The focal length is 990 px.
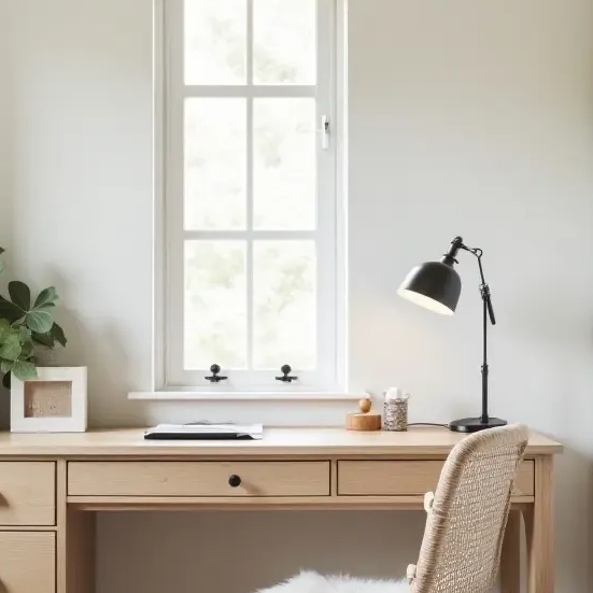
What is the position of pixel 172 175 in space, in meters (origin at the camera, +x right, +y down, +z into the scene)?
(-0.37, -0.36, 2.95)

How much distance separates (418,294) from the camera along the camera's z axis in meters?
2.55

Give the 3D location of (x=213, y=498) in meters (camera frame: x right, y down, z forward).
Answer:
(-0.20, 0.49, 2.41)

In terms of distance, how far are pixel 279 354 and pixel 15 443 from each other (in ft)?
2.87

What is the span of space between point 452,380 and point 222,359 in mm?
679

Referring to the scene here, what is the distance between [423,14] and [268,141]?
577 mm

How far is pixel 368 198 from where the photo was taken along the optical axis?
9.57 feet

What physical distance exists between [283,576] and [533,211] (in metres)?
1.29

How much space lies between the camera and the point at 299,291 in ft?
9.76

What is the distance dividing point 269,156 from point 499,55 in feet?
2.39

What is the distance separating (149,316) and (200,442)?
55 cm

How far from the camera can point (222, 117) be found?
297cm

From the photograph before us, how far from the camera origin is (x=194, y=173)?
9.72 feet

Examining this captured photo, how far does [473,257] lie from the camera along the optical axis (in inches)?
116

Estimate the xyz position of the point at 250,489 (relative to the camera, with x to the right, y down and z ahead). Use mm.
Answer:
(-113, 470, 2413)

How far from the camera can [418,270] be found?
2.57m

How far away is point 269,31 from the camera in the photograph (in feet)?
9.81

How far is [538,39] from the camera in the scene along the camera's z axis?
9.72 feet
